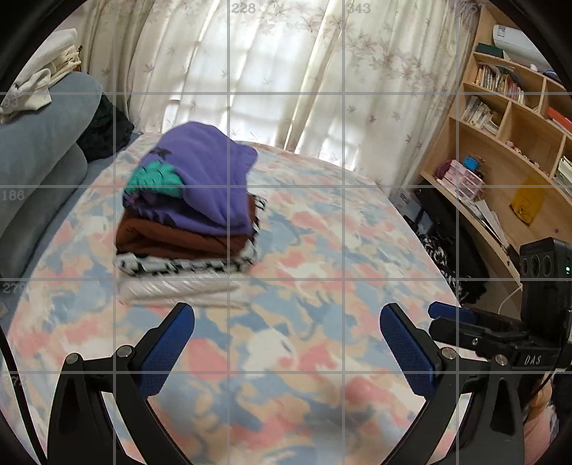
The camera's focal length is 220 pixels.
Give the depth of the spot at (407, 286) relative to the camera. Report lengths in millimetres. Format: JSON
{"value_mm": 671}

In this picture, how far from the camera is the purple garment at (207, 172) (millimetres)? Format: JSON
{"value_mm": 354}

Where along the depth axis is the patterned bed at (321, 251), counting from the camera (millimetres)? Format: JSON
{"value_mm": 672}

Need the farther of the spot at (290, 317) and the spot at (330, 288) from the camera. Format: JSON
{"value": "spot at (330, 288)"}

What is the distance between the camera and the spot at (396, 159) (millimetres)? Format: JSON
{"value_mm": 1191}

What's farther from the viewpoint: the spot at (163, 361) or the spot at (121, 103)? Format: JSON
{"value": "spot at (121, 103)"}

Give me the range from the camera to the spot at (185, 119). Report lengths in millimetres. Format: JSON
{"value_mm": 1111}

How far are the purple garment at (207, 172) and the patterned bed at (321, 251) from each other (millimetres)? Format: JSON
{"value_mm": 430}

